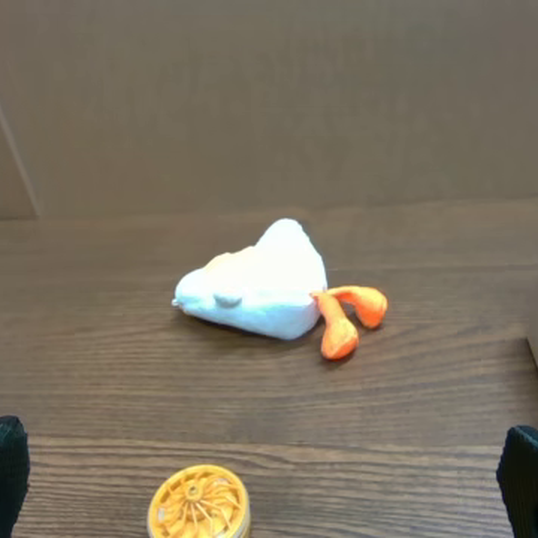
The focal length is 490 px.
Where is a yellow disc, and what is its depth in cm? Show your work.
Location: (199, 505)
Edge pixels: (151, 501), (248, 501)
Apparent span = 248 - 151 = 97 px
True span ~ 5.0 cm
Distance = focal length * true span / apparent span = 490 * 5.0 / 97 = 25.3 cm
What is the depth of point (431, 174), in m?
0.578
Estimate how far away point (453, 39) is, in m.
0.501
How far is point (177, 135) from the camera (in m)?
0.590
